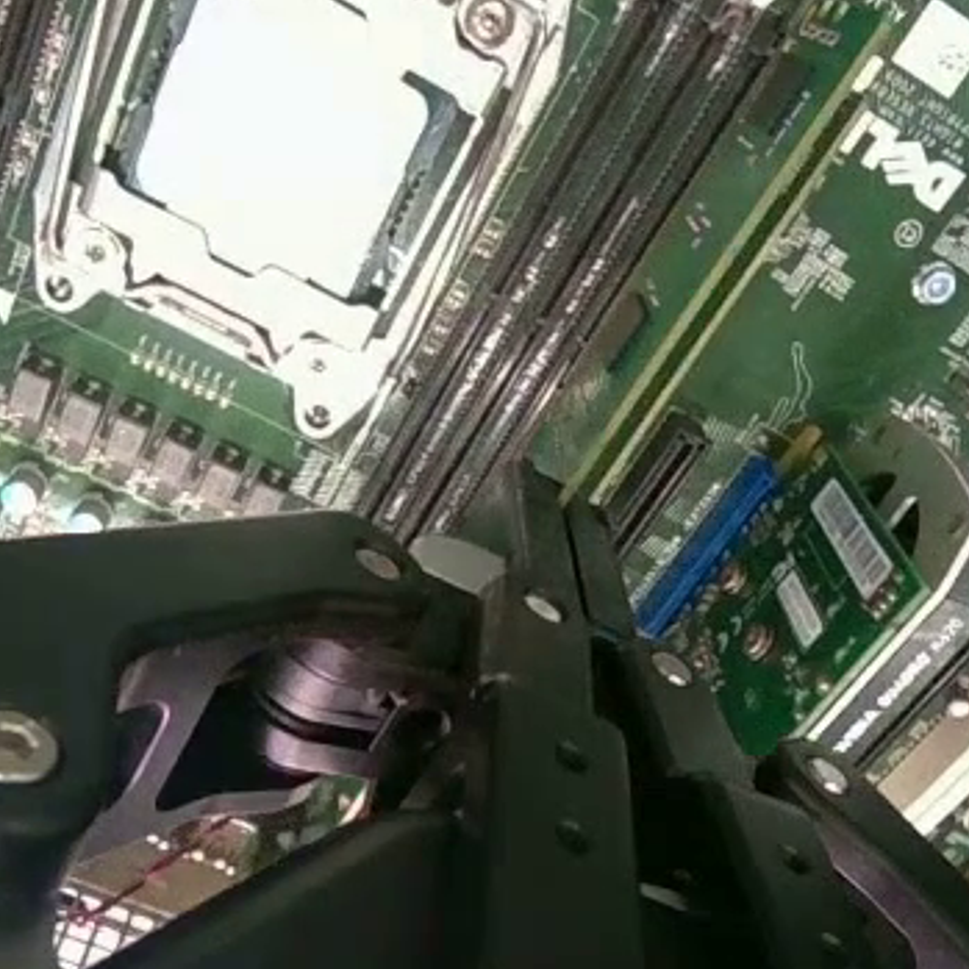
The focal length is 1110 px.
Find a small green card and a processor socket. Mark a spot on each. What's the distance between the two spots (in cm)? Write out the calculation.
Small green card: pixel (826, 584), depth ≈ 19.1 cm
Processor socket: pixel (290, 131), depth ≈ 19.3 cm
Difference in the image plane ≈ 12.3 cm
Depth difference = 19.3 - 19.1 = 0.2 cm
Distance = √(difference in the image plane² + depth difference²) = √(12.3² + 0.2²) = 12.3 cm
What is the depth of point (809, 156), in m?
0.198
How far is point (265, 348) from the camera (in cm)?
21.6
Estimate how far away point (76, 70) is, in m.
0.194
